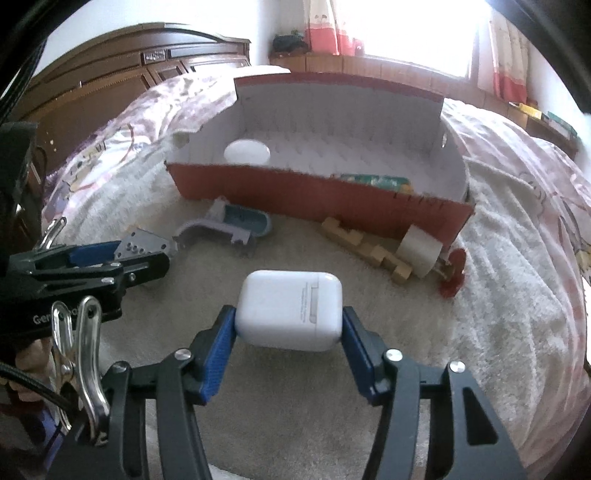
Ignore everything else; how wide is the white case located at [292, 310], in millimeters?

51 millimeters

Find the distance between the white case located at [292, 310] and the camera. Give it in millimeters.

104 millimeters

